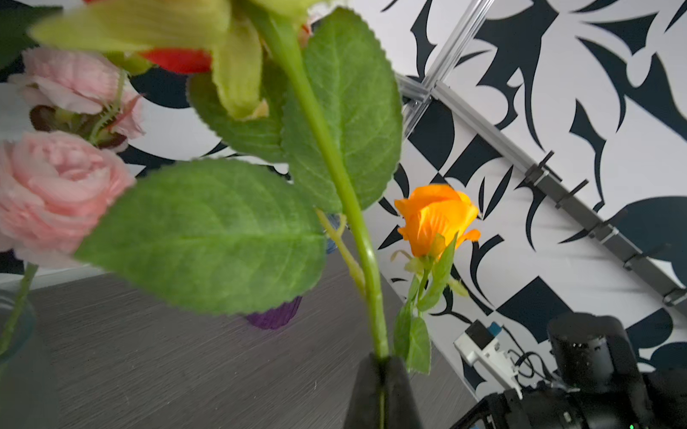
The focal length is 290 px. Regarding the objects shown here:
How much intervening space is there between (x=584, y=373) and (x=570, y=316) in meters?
0.06

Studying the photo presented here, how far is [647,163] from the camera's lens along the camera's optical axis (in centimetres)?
44.7

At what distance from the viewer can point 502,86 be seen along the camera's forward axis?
0.60 meters

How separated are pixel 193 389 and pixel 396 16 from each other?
0.66 metres

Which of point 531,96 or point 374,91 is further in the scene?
point 531,96

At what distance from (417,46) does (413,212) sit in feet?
1.66

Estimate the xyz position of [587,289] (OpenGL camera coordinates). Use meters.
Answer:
(0.503, -0.146, -0.530)

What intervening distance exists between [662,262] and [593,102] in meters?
0.30

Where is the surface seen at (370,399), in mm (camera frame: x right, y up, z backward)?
(7, -44, -73)

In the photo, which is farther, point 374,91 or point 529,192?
point 529,192

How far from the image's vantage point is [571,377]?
272mm

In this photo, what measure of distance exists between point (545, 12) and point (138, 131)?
714 mm

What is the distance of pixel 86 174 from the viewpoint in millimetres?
189

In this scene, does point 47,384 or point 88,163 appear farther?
point 47,384

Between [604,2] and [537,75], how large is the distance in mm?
147

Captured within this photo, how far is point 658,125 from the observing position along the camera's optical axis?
1.418 ft

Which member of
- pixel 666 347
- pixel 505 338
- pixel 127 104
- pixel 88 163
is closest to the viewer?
pixel 88 163

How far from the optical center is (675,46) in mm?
409

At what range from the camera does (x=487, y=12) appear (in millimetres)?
602

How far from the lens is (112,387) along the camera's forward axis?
1.339 feet

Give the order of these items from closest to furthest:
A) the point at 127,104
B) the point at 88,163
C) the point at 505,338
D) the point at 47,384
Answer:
the point at 88,163 < the point at 127,104 < the point at 47,384 < the point at 505,338

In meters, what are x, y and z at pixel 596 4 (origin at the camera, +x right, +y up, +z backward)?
(0.473, 0.368, -0.473)

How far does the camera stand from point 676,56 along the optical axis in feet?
1.34
